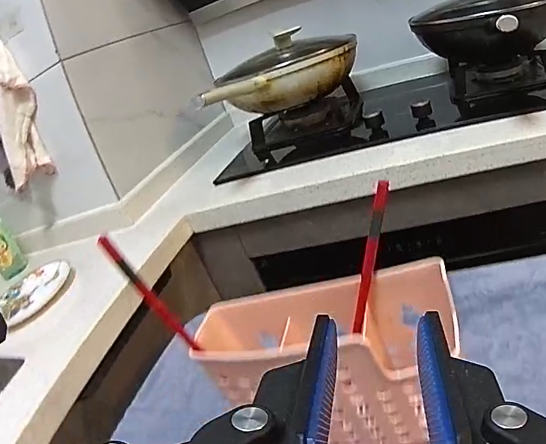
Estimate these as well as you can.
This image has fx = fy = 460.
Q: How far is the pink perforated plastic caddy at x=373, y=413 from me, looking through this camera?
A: 30.2 cm
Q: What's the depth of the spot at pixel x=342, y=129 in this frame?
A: 92.8 cm
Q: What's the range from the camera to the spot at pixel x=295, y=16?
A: 118.4 cm
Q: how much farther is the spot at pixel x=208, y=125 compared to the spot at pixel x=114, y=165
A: 36.9 cm
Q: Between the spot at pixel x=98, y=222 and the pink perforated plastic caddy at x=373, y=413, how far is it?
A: 78.0 cm
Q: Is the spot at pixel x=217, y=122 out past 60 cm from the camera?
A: yes
